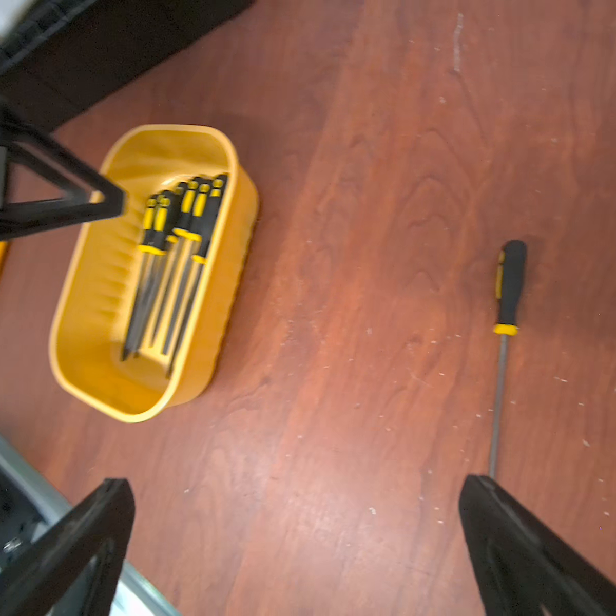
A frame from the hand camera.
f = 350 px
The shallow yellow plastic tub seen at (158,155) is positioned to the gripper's left.
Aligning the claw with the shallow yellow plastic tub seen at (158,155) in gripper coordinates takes 0.150m left and 0.055m up.
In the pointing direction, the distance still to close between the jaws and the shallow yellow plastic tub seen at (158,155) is 0.327m.
